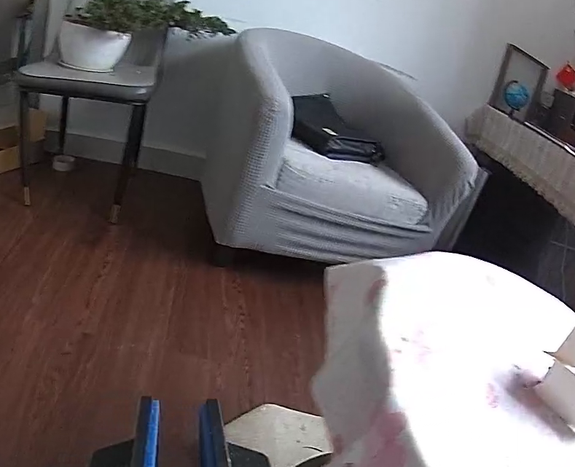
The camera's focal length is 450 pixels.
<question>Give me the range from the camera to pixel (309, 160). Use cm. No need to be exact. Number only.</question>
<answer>117</answer>
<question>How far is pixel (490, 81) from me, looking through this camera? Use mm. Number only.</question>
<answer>1708</answer>
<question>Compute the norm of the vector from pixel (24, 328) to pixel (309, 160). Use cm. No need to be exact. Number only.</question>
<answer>81</answer>
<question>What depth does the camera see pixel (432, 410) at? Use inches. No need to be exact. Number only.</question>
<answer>11</answer>
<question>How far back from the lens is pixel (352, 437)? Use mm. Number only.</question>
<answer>287</answer>
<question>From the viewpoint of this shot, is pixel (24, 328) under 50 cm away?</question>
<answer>no</answer>
